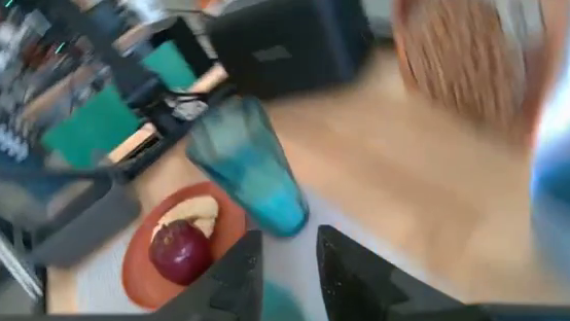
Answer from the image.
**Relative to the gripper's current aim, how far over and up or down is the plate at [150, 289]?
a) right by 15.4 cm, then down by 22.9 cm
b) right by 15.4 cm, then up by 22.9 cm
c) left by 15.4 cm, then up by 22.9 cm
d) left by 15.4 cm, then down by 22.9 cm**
d

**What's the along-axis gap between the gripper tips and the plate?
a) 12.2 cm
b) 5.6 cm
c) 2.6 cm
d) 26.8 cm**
d

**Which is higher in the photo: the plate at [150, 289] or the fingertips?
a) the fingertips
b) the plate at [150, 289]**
a

